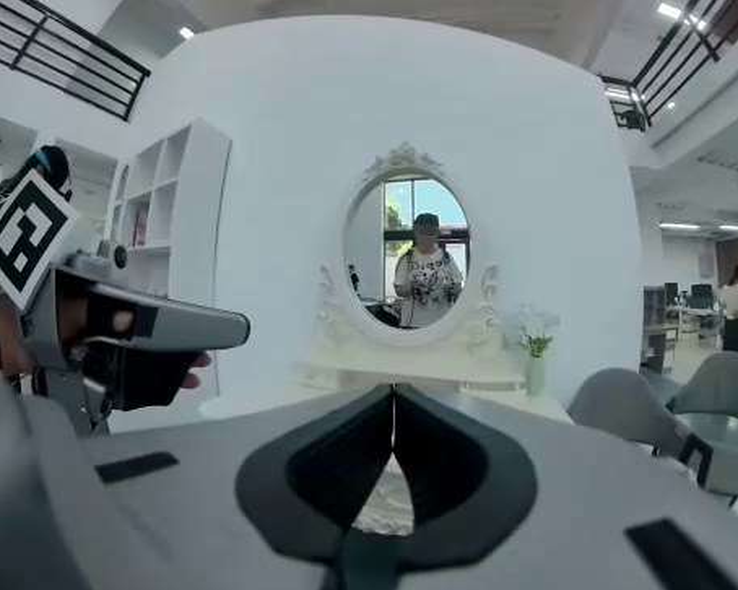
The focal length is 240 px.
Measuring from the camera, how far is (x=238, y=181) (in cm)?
108.1

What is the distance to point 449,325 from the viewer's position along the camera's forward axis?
0.776 meters

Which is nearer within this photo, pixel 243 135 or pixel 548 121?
pixel 548 121

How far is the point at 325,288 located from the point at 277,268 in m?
0.266

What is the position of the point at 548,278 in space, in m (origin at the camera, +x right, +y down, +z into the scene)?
(0.599, -0.040, 0.700)

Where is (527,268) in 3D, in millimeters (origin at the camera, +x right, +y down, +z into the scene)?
(526, -75, 718)

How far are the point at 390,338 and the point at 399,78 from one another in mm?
1071

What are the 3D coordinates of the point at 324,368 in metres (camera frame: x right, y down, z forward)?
(-0.148, 0.243, 0.810)

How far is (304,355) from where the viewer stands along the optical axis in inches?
38.88

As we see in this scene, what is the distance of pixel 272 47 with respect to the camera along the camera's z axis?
102.1cm

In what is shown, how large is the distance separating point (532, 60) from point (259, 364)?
184.9 cm

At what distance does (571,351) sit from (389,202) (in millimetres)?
850

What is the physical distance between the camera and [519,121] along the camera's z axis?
684mm

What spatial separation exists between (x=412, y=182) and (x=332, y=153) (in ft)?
1.193

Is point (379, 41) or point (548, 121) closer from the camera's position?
point (548, 121)

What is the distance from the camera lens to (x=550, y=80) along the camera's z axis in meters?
0.631

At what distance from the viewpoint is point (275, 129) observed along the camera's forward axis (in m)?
0.996

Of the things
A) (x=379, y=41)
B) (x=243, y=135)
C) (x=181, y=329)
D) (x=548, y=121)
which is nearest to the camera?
(x=181, y=329)

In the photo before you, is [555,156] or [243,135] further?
[243,135]

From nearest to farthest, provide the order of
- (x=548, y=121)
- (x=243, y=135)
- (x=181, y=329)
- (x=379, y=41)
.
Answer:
(x=181, y=329)
(x=548, y=121)
(x=379, y=41)
(x=243, y=135)

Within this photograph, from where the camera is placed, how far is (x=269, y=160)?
1011mm

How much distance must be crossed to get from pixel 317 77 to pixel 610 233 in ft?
4.775

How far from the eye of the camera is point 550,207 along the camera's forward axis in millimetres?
682
